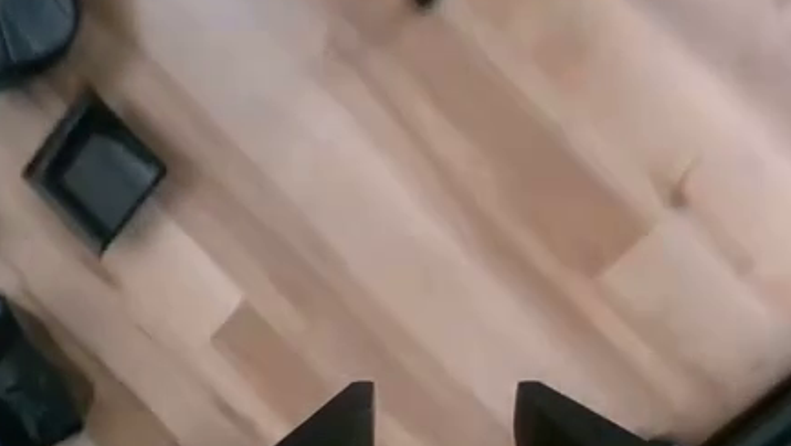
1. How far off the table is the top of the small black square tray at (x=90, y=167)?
Its top is 1.8 cm up.
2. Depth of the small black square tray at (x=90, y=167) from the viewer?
About 29.9 cm from the camera.
